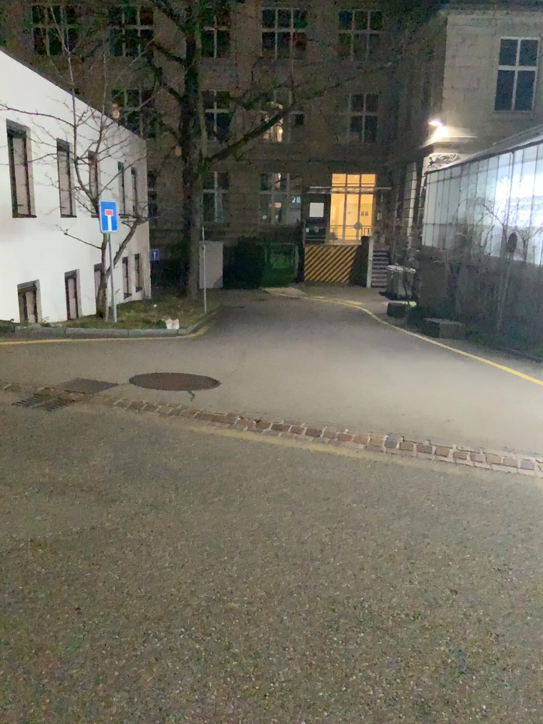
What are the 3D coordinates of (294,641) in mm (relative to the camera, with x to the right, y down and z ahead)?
(98, 1183, 2473)

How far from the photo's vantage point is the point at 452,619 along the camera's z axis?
8.77ft

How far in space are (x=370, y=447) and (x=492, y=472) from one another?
2.96 ft

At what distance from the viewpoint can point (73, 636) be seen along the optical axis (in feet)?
7.93

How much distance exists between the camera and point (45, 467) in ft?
13.3

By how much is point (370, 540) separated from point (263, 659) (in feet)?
3.74

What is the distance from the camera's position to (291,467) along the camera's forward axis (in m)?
4.30

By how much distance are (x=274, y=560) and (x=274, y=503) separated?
0.66 meters

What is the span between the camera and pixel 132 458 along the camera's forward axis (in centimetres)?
426

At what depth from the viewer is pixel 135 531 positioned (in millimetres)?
3264

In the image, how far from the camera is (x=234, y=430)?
4.90 metres

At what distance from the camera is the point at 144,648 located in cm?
238

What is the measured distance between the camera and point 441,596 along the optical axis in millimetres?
2834

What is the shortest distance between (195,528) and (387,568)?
106 cm

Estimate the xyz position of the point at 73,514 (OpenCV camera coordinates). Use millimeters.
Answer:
(-1115, 910, 3408)

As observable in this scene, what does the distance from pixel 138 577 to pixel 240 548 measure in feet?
1.85

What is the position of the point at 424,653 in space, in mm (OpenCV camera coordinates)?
(627, 1220, 2453)
